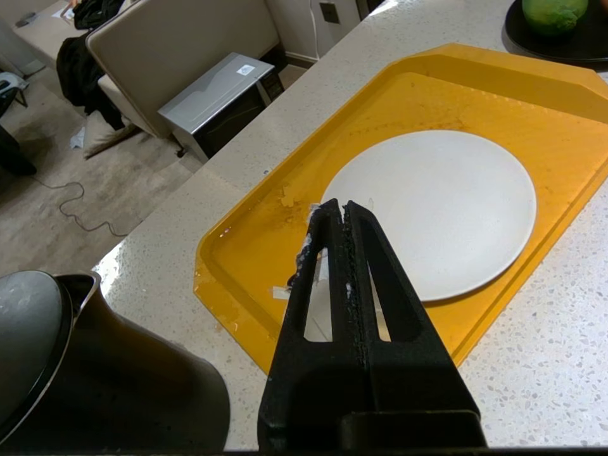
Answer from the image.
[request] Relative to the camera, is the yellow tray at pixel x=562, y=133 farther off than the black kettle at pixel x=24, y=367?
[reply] yes
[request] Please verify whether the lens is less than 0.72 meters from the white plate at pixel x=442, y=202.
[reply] yes
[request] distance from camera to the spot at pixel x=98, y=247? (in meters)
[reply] roughly 1.687 meters
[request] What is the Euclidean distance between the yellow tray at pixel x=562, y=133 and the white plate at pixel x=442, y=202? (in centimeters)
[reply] roughly 14.8 centimeters
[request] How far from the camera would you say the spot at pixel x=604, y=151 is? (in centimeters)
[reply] roughly 38.0 centimeters
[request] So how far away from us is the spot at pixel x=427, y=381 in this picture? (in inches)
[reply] roughly 2.9 inches
